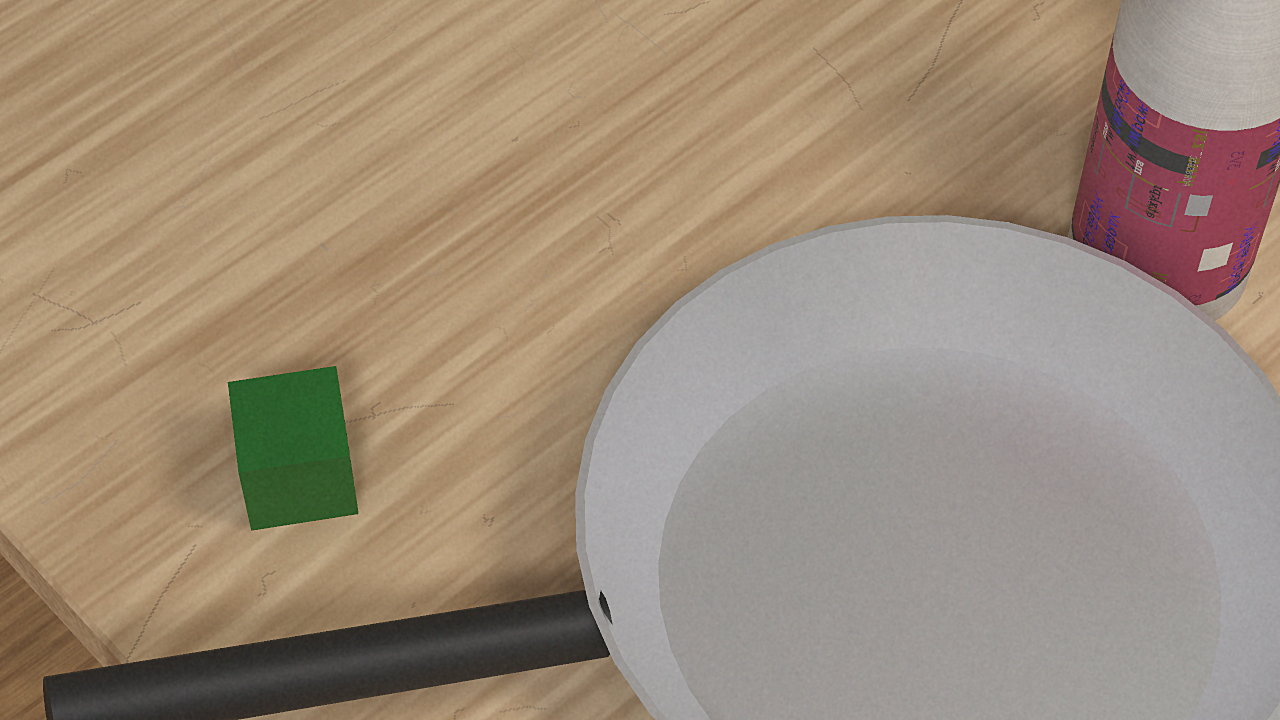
Query: How far apart, point to point, are the spot at <707, 641> and the spot at <1147, 497>, in centimetres?
Result: 15.9
Query: How far apart, point to point, are the spot at <720, 521> and the cube at pixel <292, 448>, in centimetres?
Result: 14.5
Query: How far apart, point to point, are the spot at <723, 159> and the spot at <139, 641>, in centimetres?
Result: 28.2
